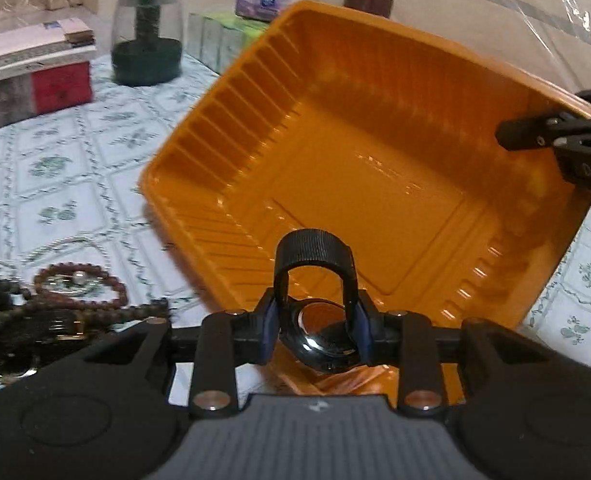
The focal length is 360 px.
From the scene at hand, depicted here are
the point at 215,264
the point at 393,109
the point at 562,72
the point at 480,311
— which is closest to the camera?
the point at 480,311

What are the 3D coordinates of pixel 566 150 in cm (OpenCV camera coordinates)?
(11.2, -3.5, 11.5)

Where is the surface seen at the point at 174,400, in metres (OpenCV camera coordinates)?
(-0.066, 0.087, 0.173)

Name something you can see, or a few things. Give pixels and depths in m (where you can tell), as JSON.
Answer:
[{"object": "tablecloth", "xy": [13, 172], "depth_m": 0.287}, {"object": "orange tray", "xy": [376, 172], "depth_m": 0.253}, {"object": "black watch", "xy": [315, 289]}]

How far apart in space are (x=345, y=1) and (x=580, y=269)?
0.68m

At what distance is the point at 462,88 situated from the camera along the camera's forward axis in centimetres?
19.6

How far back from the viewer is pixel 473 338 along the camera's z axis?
0.266 feet

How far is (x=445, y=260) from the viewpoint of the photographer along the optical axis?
21.4cm

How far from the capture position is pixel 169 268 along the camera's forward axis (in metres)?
0.24

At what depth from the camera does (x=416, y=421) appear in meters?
0.06

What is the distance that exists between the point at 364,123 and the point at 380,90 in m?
0.03

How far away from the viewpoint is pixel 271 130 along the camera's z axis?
0.31 m

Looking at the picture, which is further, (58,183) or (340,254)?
(58,183)

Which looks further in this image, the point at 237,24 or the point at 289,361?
the point at 237,24

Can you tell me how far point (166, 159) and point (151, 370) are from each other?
22.9 centimetres

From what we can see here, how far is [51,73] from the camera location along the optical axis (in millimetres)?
368

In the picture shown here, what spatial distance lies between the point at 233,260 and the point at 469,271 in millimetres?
151

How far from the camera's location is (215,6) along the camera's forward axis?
1.21m
